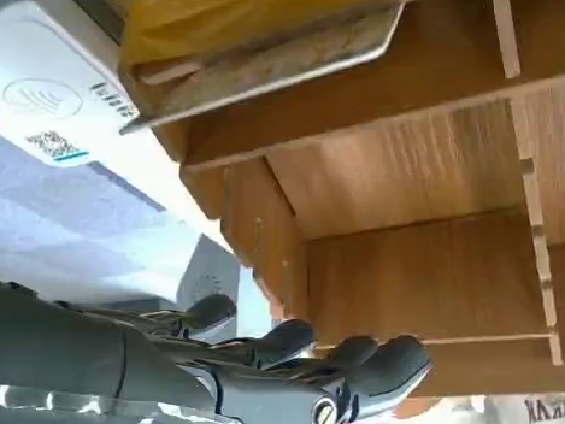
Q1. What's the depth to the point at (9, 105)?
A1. 22.7 centimeters

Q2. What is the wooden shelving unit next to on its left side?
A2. It is next to a white device with a QR code on it.

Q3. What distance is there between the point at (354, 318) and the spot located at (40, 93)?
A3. 16.5 centimeters

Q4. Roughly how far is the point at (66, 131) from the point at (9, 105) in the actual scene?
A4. 2.7 centimeters

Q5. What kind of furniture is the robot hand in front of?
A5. A wooden shelving unit with compartments

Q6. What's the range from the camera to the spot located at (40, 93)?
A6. 22.0 centimeters

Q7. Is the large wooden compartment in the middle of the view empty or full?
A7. Empty

